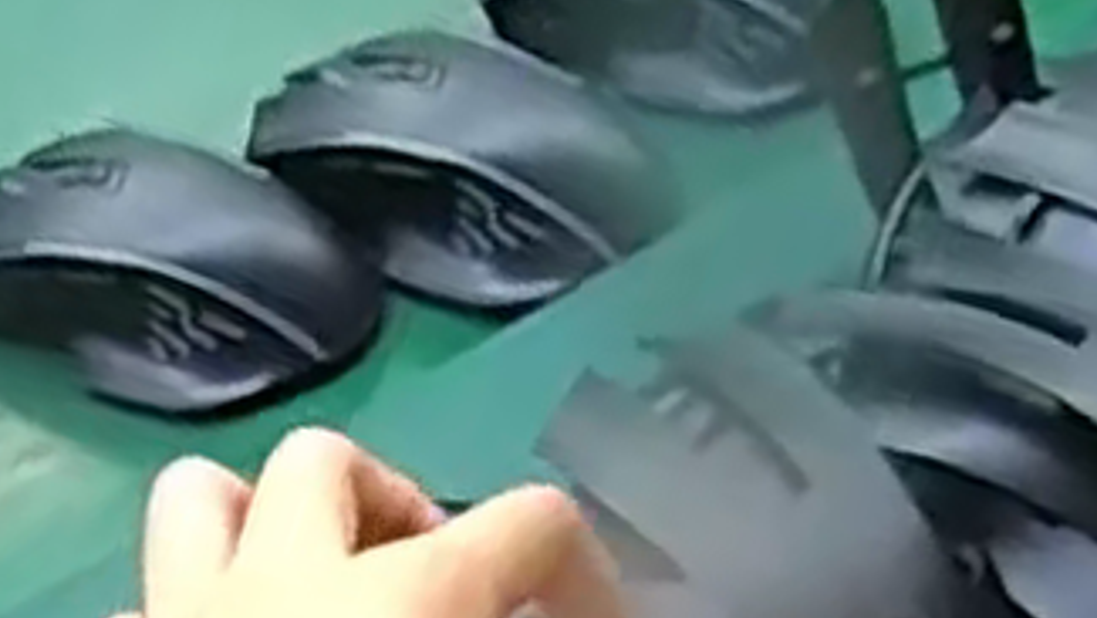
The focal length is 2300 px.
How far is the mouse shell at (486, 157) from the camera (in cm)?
60.8
